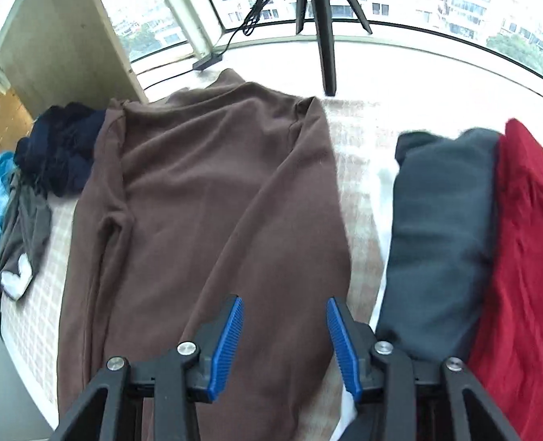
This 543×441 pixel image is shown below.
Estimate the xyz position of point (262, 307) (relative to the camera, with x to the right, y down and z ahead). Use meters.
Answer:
(-0.007, 0.062, 0.171)

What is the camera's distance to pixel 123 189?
0.256 meters

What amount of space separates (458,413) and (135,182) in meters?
0.327

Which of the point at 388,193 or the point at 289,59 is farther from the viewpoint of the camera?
the point at 289,59

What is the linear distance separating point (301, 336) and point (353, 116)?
20.9 centimetres

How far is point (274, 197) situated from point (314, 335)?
109 millimetres

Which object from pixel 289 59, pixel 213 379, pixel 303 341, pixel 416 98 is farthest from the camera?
pixel 289 59

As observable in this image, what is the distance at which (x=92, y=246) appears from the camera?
229 mm

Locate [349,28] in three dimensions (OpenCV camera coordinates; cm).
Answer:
(11.8, -31.1, 29.5)

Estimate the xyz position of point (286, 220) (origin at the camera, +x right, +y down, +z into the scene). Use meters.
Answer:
(0.011, 0.000, 0.190)

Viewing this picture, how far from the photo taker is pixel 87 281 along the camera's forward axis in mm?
224

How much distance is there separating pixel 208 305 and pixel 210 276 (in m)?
0.022

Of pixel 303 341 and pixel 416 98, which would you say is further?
pixel 416 98

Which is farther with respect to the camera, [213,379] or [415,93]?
[415,93]

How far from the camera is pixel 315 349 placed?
15.4 cm

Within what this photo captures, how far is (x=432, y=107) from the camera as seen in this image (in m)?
0.210

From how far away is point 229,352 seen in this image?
85 mm

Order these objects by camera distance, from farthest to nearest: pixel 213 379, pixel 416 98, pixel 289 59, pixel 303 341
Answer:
pixel 289 59
pixel 416 98
pixel 303 341
pixel 213 379

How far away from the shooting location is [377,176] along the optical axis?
196 mm

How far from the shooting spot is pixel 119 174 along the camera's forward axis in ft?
0.832

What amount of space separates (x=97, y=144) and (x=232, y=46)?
0.916 ft

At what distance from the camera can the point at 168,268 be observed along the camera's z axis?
0.214m

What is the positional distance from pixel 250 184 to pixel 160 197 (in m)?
0.105
